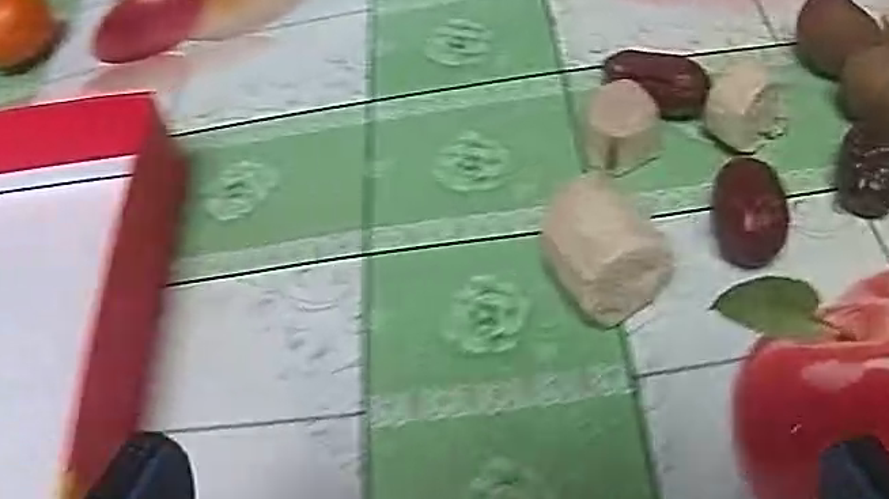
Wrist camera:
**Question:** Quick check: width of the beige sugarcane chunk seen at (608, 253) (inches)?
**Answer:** ~1.2 in

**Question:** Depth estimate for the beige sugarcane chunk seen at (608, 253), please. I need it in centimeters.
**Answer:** ~17.4 cm

